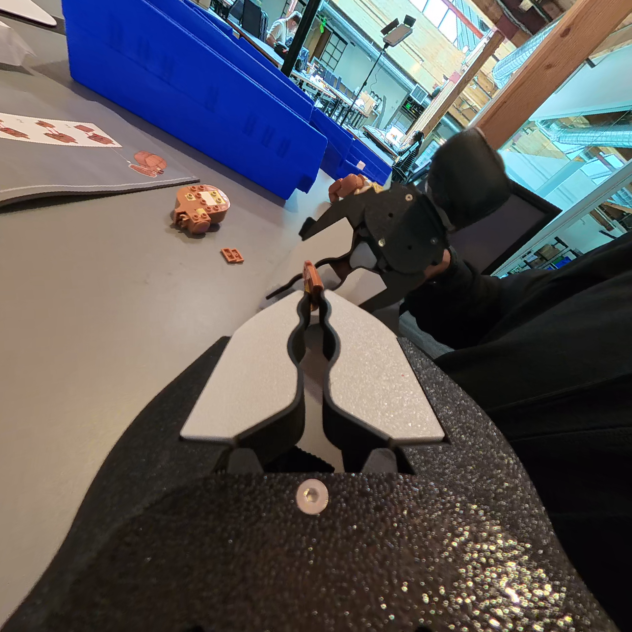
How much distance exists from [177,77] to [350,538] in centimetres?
41.5

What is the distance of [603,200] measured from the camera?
227.3 cm

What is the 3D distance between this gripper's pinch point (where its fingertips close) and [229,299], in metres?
0.10

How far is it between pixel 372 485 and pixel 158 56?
413 millimetres

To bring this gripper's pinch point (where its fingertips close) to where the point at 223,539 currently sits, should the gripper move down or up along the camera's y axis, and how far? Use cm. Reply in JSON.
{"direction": "down", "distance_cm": 4.8}

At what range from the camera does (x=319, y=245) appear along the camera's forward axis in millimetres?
216

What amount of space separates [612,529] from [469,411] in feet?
0.56

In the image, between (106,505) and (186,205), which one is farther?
(186,205)

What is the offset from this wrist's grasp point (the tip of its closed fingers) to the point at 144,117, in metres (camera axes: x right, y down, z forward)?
(-0.204, -0.226, 0.174)

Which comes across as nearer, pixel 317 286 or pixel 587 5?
pixel 317 286

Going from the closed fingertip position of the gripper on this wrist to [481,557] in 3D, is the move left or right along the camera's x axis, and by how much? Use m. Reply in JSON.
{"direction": "right", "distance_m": 0.027}

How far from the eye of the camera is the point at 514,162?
4.39m

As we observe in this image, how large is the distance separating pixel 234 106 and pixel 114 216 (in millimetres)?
208

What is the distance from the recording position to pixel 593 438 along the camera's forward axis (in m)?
0.17

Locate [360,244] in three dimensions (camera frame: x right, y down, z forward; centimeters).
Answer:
(4.0, -6.3, 23.5)

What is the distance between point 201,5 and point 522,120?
270.7 centimetres

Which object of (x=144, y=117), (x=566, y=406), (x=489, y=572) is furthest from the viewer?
(x=144, y=117)

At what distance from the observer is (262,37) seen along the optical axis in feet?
12.36

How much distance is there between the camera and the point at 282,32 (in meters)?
4.04

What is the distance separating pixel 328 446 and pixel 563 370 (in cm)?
19.8

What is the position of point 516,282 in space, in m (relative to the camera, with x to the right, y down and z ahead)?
(0.282, -0.047, 0.373)

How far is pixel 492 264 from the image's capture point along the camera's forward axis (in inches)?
32.24

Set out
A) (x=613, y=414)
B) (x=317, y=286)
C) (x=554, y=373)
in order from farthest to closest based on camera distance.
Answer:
(x=554, y=373) > (x=613, y=414) > (x=317, y=286)

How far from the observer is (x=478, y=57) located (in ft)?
14.27

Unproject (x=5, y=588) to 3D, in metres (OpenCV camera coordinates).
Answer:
(-0.099, 0.087, 0.084)

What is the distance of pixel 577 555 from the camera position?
150 millimetres

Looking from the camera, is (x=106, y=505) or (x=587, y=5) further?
(x=587, y=5)
